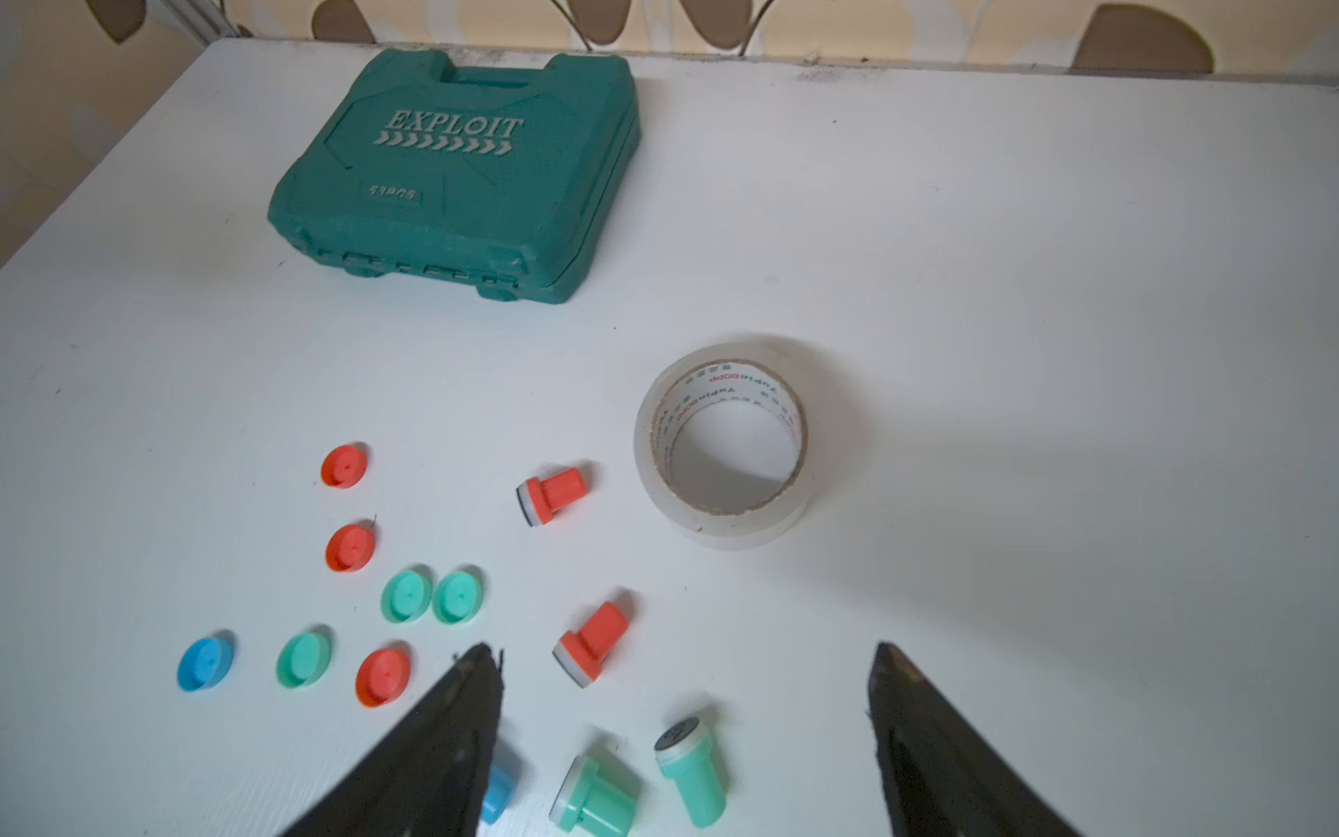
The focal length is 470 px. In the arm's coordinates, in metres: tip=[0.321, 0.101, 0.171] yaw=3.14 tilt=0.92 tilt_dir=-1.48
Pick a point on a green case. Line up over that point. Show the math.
Green case: pixel (457, 176)
Spot straight below the gripper: (724, 663)
Offset right in the picture ≈ -0.175 m
Offset up in the picture ≈ 0.289 m
Picture right, in the arm's axes = (cos(yaw), sin(yaw)) = (cos(3.14), sin(3.14)) = (-1.000, 0.002)
Picture up, in the arm's axes = (-sin(yaw), cos(yaw)) = (-0.002, -1.000)
Move = offset right * picture right + offset up * picture up = -0.175 * (-1.000, 0.002) + 0.289 * (-0.002, -1.000) = (0.174, -0.289) m
New position = tip + move = (0.321, 0.101) + (0.174, -0.289) = (0.495, -0.188) m
Distance to move = sqrt(0.174^2 + (-0.289)^2) = 0.337 m
Lined up before the move (within 0.02 m)? 0.337 >= 0.02, so no
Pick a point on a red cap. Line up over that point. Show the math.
Red cap: pixel (346, 463)
Spot straight below the gripper: (724, 663)
Offset right in the picture ≈ -0.251 m
Offset up in the picture ≈ 0.111 m
Picture right, in the arm's axes = (cos(yaw), sin(yaw)) = (cos(3.14), sin(3.14)) = (-1.000, 0.002)
Picture up, in the arm's axes = (-sin(yaw), cos(yaw)) = (-0.002, -1.000)
Move = offset right * picture right + offset up * picture up = -0.251 * (-1.000, 0.002) + 0.111 * (-0.002, -1.000) = (0.251, -0.112) m
New position = tip + move = (0.321, 0.101) + (0.251, -0.112) = (0.572, -0.011) m
Distance to move = sqrt(0.251^2 + (-0.112)^2) = 0.275 m
Lined up before the move (within 0.02 m)? 0.275 >= 0.02, so no
